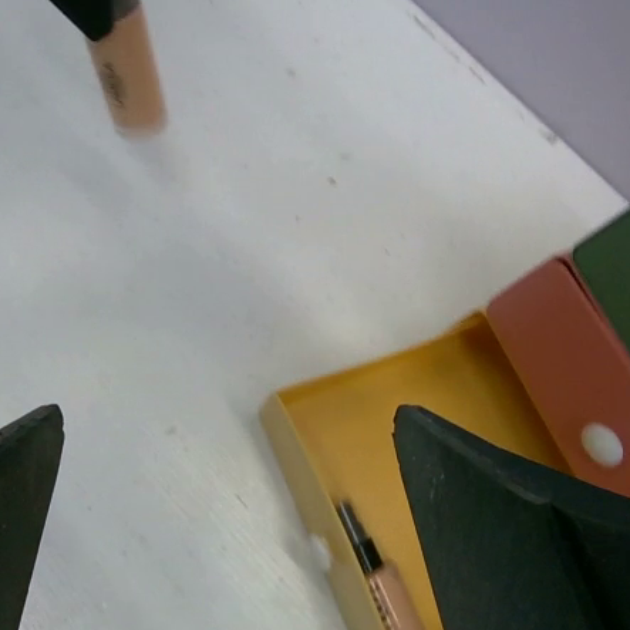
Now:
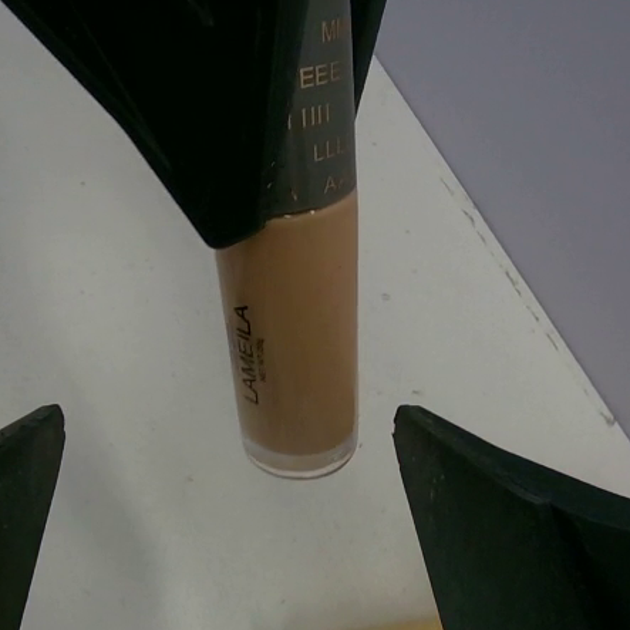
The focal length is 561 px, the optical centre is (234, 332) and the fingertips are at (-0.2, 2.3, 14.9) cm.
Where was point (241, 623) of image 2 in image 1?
[216, 402]
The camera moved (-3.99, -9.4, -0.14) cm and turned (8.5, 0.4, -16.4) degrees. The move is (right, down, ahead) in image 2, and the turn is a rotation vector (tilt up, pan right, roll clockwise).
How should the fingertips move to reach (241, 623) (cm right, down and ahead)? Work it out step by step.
Same point in image 1: (216, 402)
Lens distortion: small
Corrected for the turn = (216, 402) rotated by (-8.5, -0.4, 16.4) degrees = (180, 479)
Shift in y = 479 - 623 = -144 px
Pixels from centre = 479 - 332 = 147 px
Depth = (focal length * move down - pixels from centre * move ahead) / shift = (561 * (-9.4) - 147 * (-0.14)) / (-144) = (-5273.4 - (-20.58)) / (-144) = -5252.82 / (-144) = 36.5 cm
Right of the camera: about 0.4 cm
Down from the camera: about 19.1 cm
From the fingertips = (right, down, depth) - fingertips = (0.4, 19.1, 36.5) - (-0.2, 2.3, 14.9) = (0.6, 16.8, 21.6) cm
Would the fingertips close on that exact spot? no
